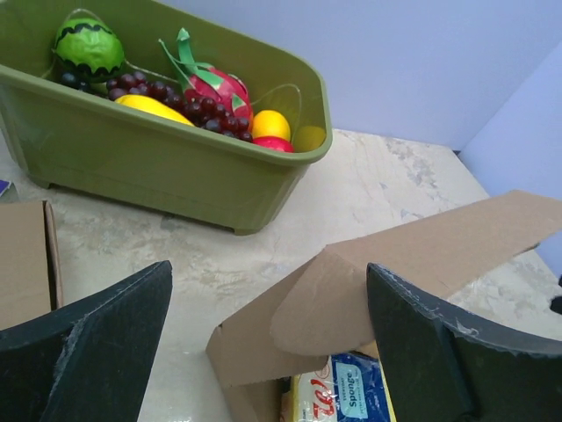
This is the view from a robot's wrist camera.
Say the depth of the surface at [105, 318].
about 0.092 metres
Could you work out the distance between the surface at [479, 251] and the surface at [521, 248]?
about 0.032 metres
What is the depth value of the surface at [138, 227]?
about 0.427 metres
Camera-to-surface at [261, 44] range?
about 0.521 metres
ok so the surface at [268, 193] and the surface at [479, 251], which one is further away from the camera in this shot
the surface at [268, 193]
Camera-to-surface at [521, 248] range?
about 0.199 metres
